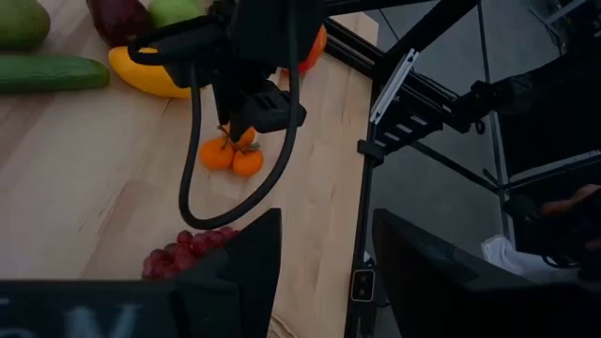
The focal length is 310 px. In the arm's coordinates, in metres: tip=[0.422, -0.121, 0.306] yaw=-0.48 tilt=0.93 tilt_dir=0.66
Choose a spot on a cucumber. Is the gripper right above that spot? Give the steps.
Cucumber: at (32, 73)
Spot straight below the gripper: (184, 293)
Error right in the image: about -0.201 m
Error up in the image: about 0.210 m
Image right, in the arm's axes = (cos(yaw), sin(yaw)) = (cos(-0.48), sin(-0.48)) = (0.887, -0.462)
Image up, in the arm's axes = (-sin(yaw), cos(yaw)) = (0.462, 0.887)
Move = error right * image right + error up * image up = -0.201 * (0.887, -0.462) + 0.210 * (0.462, 0.887) = (-0.081, 0.279) m
Goal = tip + move = (0.422, -0.121) + (-0.081, 0.279) = (0.341, 0.158) m
Distance to move = sqrt((-0.081)^2 + 0.279^2) = 0.291 m
Lined up (within 0.02 m)? 0.291 >= 0.02, so no
